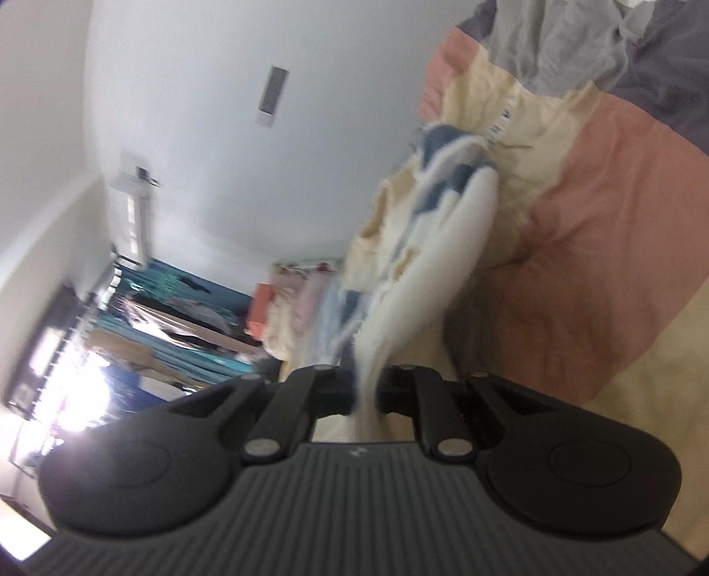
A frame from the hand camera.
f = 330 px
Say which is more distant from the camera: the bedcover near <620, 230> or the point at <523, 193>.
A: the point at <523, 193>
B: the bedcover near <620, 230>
A

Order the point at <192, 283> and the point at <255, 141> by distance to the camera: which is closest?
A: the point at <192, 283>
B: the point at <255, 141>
B

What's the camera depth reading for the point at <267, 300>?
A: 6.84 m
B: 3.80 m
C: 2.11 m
C

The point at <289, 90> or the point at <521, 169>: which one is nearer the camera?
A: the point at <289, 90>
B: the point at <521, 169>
B

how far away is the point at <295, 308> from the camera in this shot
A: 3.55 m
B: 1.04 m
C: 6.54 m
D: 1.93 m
D

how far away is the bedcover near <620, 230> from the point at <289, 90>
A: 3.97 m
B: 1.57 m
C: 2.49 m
B

